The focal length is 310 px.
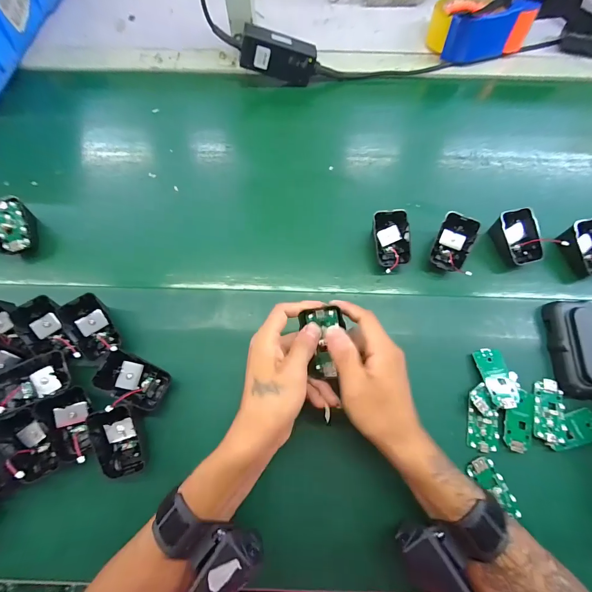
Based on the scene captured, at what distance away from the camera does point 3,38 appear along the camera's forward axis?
20.09 inches

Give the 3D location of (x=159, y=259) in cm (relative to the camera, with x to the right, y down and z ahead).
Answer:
(-26.4, -7.1, 60.5)

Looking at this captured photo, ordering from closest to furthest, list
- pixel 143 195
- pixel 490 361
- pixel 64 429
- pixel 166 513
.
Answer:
pixel 166 513 < pixel 64 429 < pixel 490 361 < pixel 143 195

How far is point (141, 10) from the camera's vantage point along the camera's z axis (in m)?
0.60

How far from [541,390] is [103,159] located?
2.157 ft

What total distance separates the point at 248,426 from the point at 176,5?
77.0 cm

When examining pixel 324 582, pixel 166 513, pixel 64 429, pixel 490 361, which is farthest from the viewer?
pixel 490 361

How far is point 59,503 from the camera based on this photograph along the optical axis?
311 millimetres

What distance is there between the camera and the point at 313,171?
71.0cm

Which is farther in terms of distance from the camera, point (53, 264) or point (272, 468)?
point (53, 264)

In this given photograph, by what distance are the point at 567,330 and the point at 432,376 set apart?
0.16 m

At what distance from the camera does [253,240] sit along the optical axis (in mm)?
722

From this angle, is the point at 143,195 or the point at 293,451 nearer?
the point at 293,451

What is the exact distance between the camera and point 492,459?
1.080 ft

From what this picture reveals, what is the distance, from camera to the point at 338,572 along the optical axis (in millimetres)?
292

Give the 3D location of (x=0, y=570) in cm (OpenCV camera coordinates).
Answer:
(-29.2, 27.1, 31.0)

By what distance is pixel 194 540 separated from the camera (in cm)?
24.7

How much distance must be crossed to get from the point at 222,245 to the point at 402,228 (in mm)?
419

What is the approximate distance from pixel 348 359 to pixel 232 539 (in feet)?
0.55

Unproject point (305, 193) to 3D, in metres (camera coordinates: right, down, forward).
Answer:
(0.022, -0.238, 0.730)

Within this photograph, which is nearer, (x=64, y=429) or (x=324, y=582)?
(x=324, y=582)

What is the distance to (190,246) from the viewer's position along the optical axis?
2.135ft

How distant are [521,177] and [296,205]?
43.3 cm
